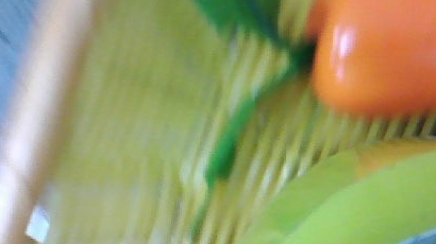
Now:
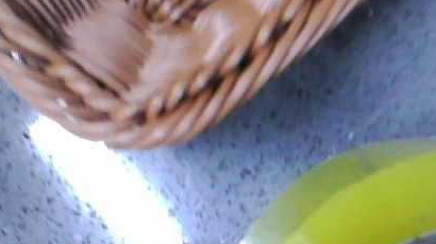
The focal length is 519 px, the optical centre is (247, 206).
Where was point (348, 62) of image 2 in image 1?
out of view
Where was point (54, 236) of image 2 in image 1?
out of view
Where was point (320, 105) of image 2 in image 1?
out of view
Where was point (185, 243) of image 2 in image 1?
out of view
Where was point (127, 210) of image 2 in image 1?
out of view
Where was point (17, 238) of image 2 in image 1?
out of view
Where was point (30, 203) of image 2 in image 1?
out of view
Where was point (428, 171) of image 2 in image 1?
moved
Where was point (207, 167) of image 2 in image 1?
out of view
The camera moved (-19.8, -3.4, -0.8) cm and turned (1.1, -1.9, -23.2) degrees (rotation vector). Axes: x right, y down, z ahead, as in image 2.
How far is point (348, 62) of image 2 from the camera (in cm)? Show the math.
In image 1: out of view, so can't triangulate
Estimated depth ≈ 19.6 cm
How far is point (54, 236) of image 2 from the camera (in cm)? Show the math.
In image 1: out of view, so can't triangulate
Estimated depth ≈ 19.9 cm
